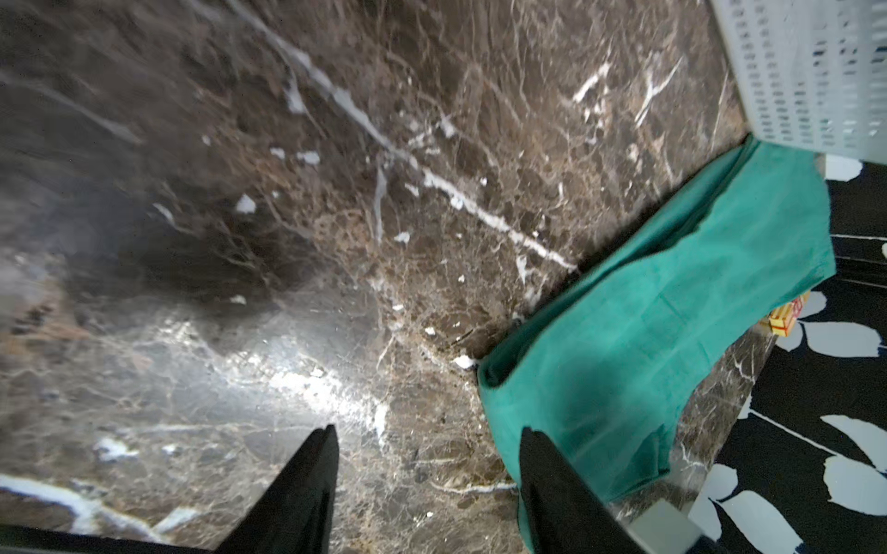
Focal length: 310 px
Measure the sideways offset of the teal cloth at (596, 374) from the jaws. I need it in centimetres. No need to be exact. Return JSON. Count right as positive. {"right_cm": 13}
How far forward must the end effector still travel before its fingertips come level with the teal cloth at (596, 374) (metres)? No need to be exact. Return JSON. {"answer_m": 0.13}
